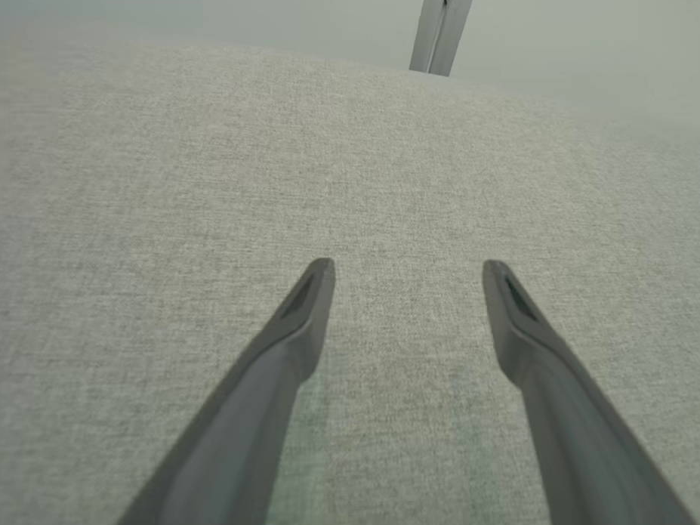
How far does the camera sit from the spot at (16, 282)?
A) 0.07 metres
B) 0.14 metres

B)

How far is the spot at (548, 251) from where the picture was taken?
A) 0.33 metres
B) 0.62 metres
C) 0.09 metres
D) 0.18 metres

D)

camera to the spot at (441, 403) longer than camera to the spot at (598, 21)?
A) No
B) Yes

A)

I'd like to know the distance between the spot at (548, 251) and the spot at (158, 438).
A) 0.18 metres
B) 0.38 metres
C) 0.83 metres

A)

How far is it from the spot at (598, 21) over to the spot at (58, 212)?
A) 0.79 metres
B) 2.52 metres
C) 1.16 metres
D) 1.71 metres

A)

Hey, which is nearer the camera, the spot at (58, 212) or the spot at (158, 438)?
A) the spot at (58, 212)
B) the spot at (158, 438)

B)

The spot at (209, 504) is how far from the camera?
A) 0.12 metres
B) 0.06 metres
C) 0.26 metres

B)

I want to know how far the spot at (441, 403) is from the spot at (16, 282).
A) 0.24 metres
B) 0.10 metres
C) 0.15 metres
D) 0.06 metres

C)

